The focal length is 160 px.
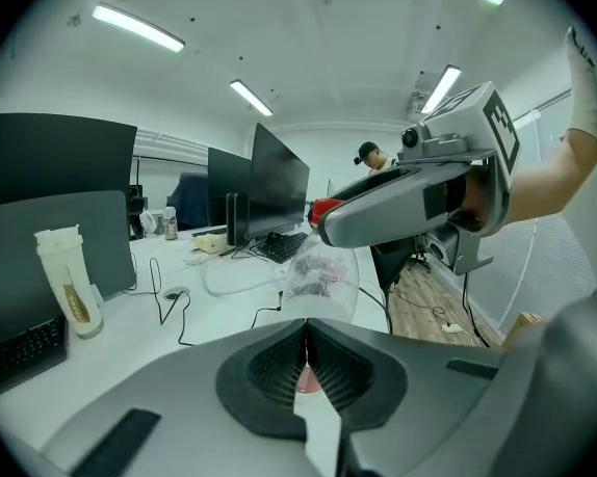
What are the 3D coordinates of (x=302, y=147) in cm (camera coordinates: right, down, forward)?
(7.7, -218.8, 347.1)

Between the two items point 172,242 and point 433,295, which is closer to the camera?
point 172,242

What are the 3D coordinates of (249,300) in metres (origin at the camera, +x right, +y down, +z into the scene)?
(-0.115, 0.144, 0.341)

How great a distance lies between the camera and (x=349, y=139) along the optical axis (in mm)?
3146

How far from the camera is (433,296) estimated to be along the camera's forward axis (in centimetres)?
161.0

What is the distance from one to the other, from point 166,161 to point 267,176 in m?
3.337

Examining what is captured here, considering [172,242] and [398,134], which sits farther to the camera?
[398,134]

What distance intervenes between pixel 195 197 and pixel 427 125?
52.73 inches

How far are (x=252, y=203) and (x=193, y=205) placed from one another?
0.880 metres

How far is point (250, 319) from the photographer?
0.281 meters

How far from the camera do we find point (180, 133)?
7.332 ft

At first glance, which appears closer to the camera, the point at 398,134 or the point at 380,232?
the point at 380,232

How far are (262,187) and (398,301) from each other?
1.876 meters

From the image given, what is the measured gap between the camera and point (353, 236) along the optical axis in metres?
0.077

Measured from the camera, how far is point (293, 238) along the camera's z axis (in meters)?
0.843

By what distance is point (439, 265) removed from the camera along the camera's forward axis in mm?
2402

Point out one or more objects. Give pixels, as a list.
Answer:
- bottle (326, 277)

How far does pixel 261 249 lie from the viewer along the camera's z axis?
0.620m
